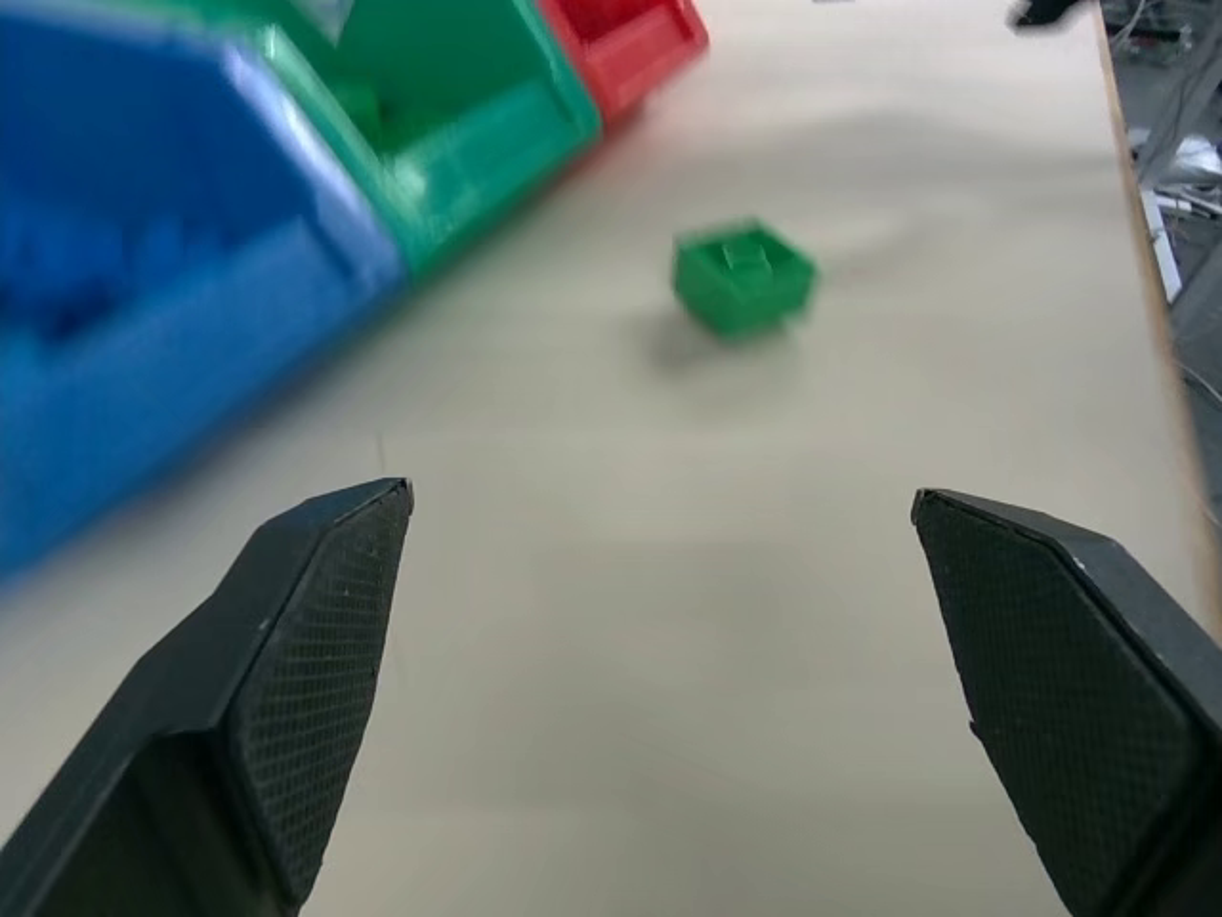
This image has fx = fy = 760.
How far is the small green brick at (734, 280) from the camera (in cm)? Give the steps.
Real span ≈ 4.2 cm
Endpoints: (677, 295), (813, 262)
Apparent span = √((813 - 677)² + (295 - 262)²) = 140 px
Distance from the camera = focal length × real span / apparent span = 760 × 4.2 / 140 = 22.8 cm
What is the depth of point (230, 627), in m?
0.063
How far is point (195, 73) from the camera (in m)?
0.188
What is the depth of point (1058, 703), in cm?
7.1
